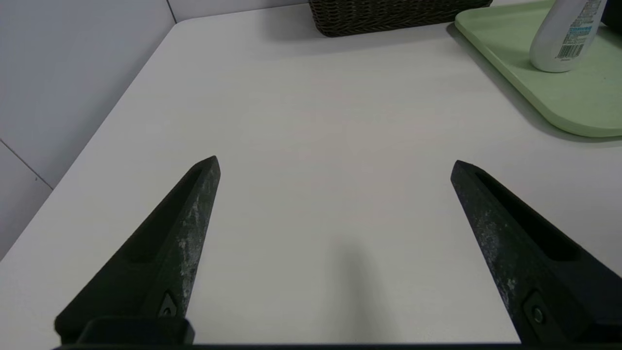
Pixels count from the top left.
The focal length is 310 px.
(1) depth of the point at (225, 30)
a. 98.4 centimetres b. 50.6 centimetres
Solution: b.
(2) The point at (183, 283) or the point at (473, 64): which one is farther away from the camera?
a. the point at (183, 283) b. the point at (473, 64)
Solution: b.
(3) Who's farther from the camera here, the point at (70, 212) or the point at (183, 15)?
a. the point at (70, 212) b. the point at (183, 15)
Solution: b.
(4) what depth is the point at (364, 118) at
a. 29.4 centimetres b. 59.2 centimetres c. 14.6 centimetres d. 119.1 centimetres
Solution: a.
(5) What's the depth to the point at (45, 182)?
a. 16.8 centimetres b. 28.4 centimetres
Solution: b.
